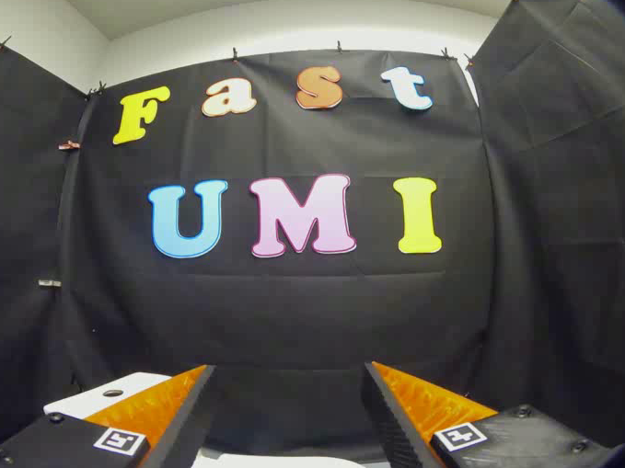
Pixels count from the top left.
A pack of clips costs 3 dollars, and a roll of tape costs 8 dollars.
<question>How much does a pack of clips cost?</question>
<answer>A pack of clips costs 3 dollars.</answer>
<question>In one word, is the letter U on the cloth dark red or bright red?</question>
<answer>Blue</answer>
<question>Say which is nearer to the lens: the spot at [119, 256] or the spot at [546, 195]. Reply in plain English.</question>
<answer>The spot at [546, 195], by the look of it.</answer>
<question>Depth check: which is nearer the camera, the spot @ [108, 394] or the black cloth wall @ [283, 312]? Reply in plain English.</question>
<answer>The spot @ [108, 394], by the look of it.</answer>
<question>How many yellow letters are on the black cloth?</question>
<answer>Two letters</answer>
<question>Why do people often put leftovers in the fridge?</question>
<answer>The cold helps keep the food from spoiling quickly.</answer>
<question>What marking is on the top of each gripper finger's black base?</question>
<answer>A black and white square marker</answer>
